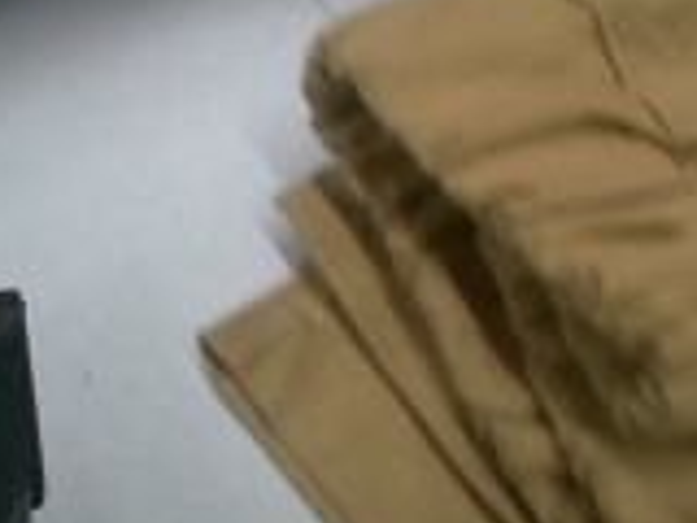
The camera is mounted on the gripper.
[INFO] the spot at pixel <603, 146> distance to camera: 0.130 m.
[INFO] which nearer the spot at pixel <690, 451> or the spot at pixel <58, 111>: The spot at pixel <690, 451>.
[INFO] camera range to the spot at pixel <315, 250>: 0.160 m.
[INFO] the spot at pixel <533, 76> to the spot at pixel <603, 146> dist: 0.015 m.
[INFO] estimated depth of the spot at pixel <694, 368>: 0.110 m.
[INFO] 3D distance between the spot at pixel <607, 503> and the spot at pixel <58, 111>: 0.136 m.
